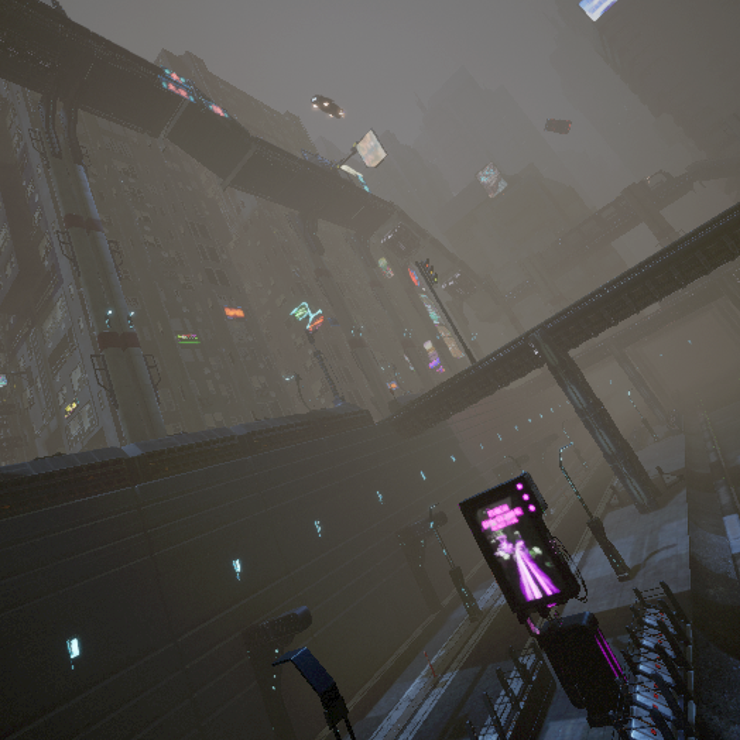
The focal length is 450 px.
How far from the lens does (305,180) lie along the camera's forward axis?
148 feet

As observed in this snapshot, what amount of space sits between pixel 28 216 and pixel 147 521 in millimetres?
33108

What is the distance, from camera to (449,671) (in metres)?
19.4

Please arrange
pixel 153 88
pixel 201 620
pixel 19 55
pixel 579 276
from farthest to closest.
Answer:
pixel 579 276 > pixel 153 88 > pixel 19 55 > pixel 201 620

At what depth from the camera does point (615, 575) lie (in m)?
20.5

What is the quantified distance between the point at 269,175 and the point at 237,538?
112 ft

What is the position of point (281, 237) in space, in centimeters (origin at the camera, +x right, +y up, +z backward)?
(-1119, 1683, -5592)

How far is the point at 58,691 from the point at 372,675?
13.9m

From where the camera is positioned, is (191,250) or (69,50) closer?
(69,50)

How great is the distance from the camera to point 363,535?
27.1 metres

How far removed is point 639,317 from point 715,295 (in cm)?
2837

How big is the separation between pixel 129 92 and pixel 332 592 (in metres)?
37.1

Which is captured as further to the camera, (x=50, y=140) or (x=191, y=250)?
(x=191, y=250)

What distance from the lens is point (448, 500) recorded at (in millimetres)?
35686

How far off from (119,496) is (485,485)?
104ft

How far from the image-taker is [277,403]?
4184cm

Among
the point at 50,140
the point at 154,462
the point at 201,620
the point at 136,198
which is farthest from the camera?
the point at 136,198

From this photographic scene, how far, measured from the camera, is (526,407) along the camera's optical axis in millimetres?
61381

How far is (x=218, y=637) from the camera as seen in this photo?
60.6ft

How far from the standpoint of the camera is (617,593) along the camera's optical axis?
18.7 metres

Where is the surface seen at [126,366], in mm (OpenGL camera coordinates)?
(-14134, 277, -26008)

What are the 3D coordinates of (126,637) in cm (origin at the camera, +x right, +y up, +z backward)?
(-855, -931, -1641)
